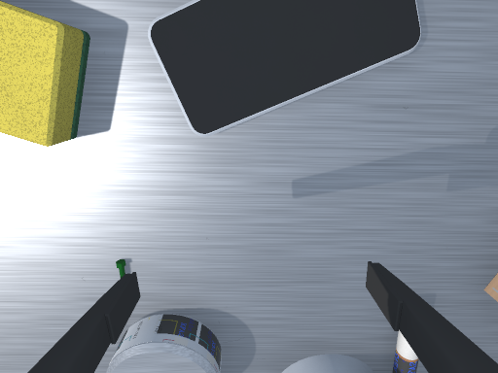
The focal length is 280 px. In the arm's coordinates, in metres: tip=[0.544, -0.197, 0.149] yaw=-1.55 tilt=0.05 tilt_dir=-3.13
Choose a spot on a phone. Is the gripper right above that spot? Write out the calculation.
Phone: pixel (272, 51)
Spot straight below the gripper: (249, 201)
Gap right in the image ≈ 0.016 m
Gap up in the image ≈ 0.094 m
Image right, in the arm's axes = (cos(yaw), sin(yaw)) = (cos(-1.55), sin(-1.55)) = (0.021, -1.000)
Image up, in the arm's axes = (-sin(yaw), cos(yaw)) = (1.000, 0.021)
Move = gap right × image right + gap up × image up = 0.016 × (0.021, -1.000) + 0.094 × (1.000, 0.021) = (0.094, -0.014) m
New position = tip + move = (0.544, -0.197) + (0.094, -0.014) = (0.638, -0.211) m
Distance to move = √(0.094² + (-0.014)²) = 0.095 m
Lined up (within 0.02 m)? 0.095 ≥ 0.02, so no
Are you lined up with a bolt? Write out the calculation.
Bolt: pixel (121, 266)
Spot straight below the gripper: (249, 201)
Gap right in the image ≈ -0.096 m
Gap up in the image ≈ -0.045 m
Image right, in the arm's axes = (cos(yaw), sin(yaw)) = (cos(-1.55), sin(-1.55)) = (0.021, -1.000)
Image up, in the arm's axes = (-sin(yaw), cos(yaw)) = (1.000, 0.021)
Move = gap right × image right + gap up × image up = -0.096 × (0.021, -1.000) + (-0.045) × (1.000, 0.021) = (-0.047, 0.095) m
New position = tip + move = (0.544, -0.197) + (-0.047, 0.095) = (0.497, -0.102) m
Distance to move = √((-0.047)² + 0.095²) = 0.106 m
Lined up (within 0.02 m)? 0.106 ≥ 0.02, so no
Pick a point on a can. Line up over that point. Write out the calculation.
Can: pixel (167, 347)
Spot straight below the gripper: (249, 201)
Gap right in the image ≈ -0.061 m
Gap up in the image ≈ -0.095 m
Image right, in the arm's axes = (cos(yaw), sin(yaw)) = (cos(-1.55), sin(-1.55)) = (0.021, -1.000)
Image up, in the arm's axes = (-sin(yaw), cos(yaw)) = (1.000, 0.021)
Move = gap right × image right + gap up × image up = -0.061 × (0.021, -1.000) + (-0.095) × (1.000, 0.021) = (-0.096, 0.059) m
New position = tip + move = (0.544, -0.197) + (-0.096, 0.059) = (0.448, -0.138) m
Distance to move = √((-0.096)² + 0.059²) = 0.113 m
Lined up before moving (within 0.02 m)? 0.113 ≥ 0.02, so no
